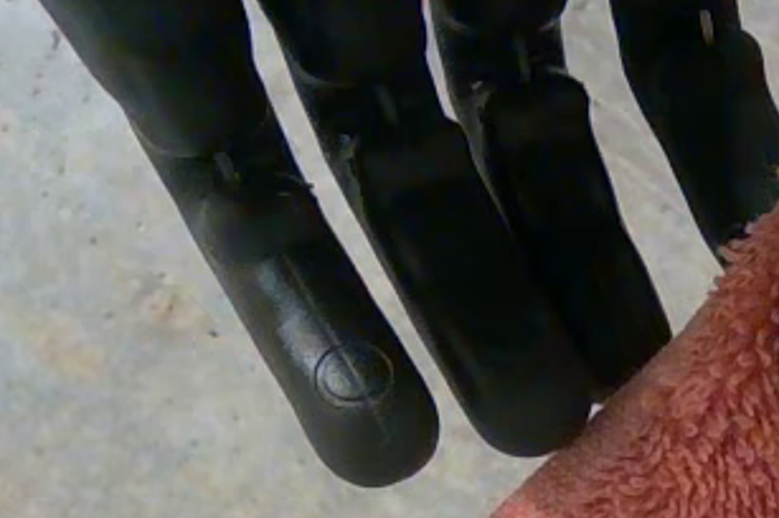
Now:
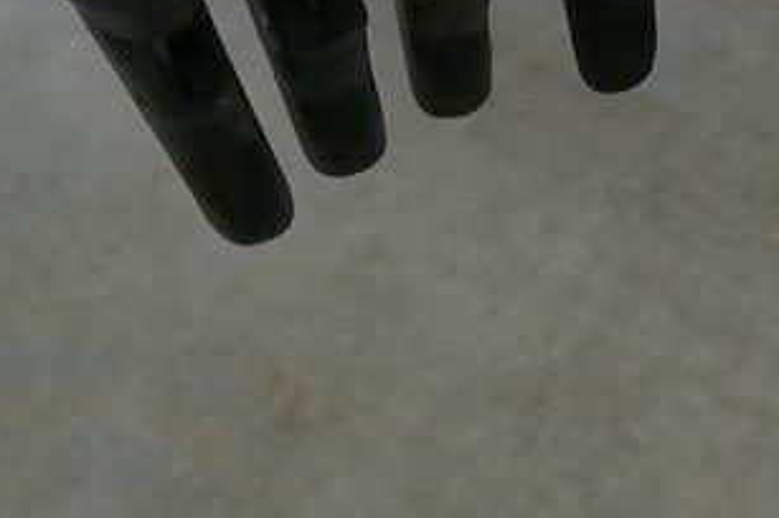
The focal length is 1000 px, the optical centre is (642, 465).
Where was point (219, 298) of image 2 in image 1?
[98, 182]
